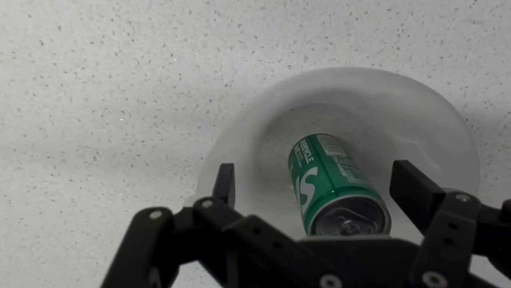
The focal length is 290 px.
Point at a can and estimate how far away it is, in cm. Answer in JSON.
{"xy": [341, 204], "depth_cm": 18.0}
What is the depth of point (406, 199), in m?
0.144
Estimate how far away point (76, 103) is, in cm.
25.9
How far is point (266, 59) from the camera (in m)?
0.251
